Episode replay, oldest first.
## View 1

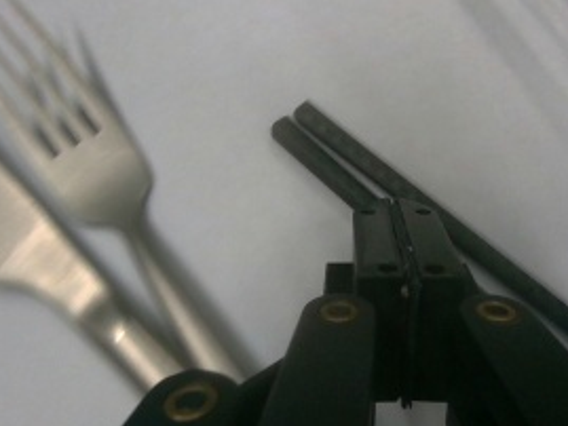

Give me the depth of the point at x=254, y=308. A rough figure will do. approximately 11 cm
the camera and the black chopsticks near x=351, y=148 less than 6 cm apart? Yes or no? no
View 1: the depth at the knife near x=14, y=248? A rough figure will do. approximately 12 cm
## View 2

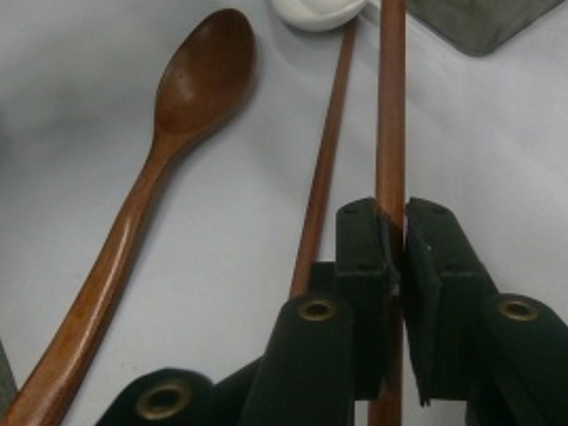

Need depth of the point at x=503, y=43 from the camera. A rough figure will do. approximately 19 cm
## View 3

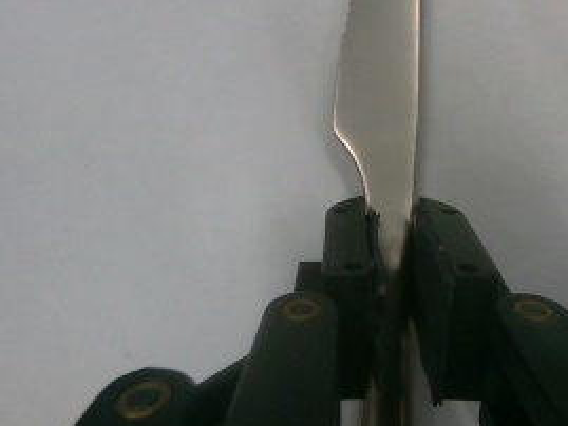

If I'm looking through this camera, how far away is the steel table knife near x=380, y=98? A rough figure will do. approximately 10 cm
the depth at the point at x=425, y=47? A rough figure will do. approximately 11 cm
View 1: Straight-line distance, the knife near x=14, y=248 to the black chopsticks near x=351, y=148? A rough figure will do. approximately 9 cm
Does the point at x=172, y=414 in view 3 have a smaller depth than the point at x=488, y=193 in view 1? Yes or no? yes
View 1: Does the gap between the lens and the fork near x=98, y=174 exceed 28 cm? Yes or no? no
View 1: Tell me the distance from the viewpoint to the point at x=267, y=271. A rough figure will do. approximately 11 cm
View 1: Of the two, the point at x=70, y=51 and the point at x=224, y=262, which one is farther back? the point at x=70, y=51
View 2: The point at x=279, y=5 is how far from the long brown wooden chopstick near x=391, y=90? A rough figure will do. approximately 14 cm
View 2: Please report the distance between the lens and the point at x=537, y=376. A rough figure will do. approximately 5 cm
